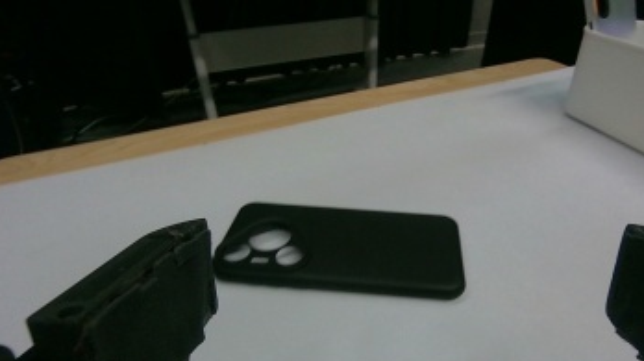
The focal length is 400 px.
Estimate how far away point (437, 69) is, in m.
2.37
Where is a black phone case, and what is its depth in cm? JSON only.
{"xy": [334, 248], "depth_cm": 27.1}
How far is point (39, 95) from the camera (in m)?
1.41
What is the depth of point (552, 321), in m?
0.24
